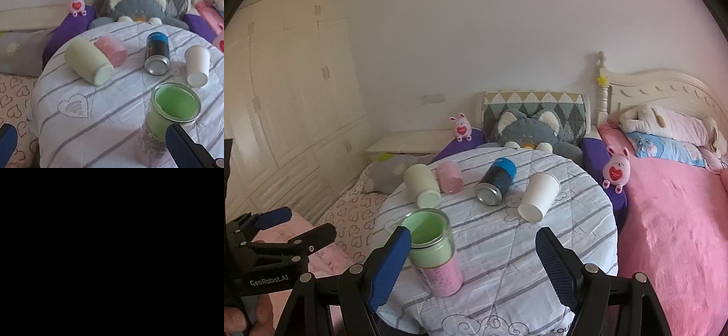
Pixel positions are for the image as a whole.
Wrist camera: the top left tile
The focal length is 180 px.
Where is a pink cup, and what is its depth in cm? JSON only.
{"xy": [112, 50], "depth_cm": 42.9}
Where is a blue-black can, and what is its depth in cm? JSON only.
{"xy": [157, 54], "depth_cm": 39.1}
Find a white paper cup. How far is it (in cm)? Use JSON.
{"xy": [197, 65], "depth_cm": 35.8}
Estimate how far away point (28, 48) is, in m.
1.094
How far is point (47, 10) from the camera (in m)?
1.454
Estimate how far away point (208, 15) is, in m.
1.003
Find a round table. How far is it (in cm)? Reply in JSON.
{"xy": [112, 135], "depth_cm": 31.0}
